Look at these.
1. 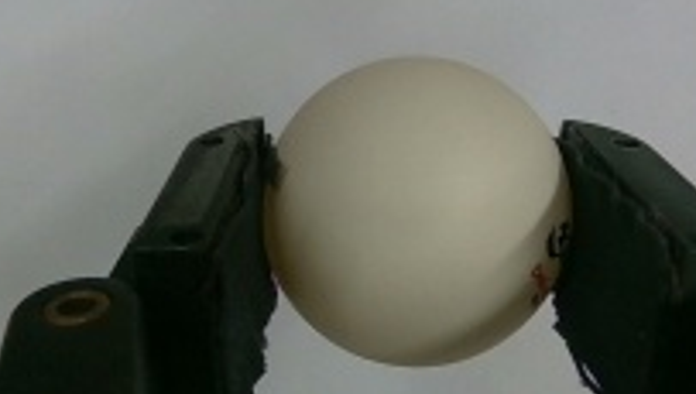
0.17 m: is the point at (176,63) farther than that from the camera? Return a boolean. True
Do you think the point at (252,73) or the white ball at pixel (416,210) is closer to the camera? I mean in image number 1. The white ball at pixel (416,210).
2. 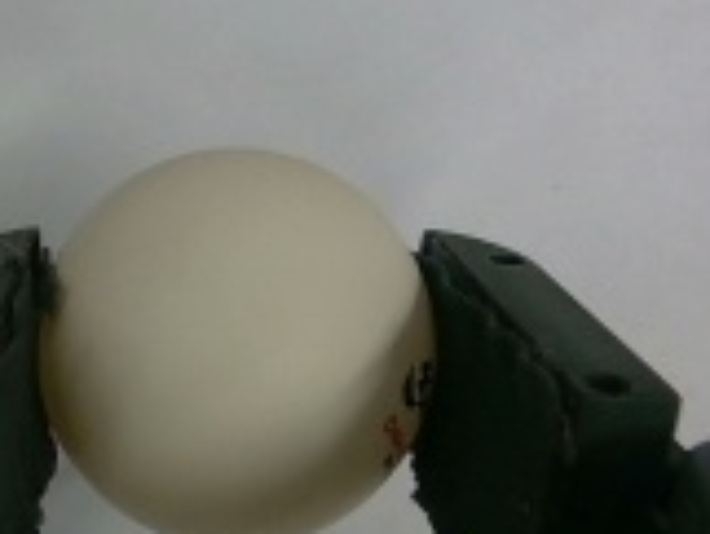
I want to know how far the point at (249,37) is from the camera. ~0.159 m.
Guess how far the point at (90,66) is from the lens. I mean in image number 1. ~0.235 m.
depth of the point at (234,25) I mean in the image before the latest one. ~0.238 m.
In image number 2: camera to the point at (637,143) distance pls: ~0.175 m.
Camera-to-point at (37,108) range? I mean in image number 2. ~0.149 m.
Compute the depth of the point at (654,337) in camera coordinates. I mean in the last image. ~0.174 m.
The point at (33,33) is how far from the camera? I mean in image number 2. ~0.150 m.
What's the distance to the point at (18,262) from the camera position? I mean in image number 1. ~0.224 m.
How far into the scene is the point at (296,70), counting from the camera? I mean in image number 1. ~0.236 m.
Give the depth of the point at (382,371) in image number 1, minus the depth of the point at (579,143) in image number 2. 0.048 m.
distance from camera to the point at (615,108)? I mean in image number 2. ~0.174 m.
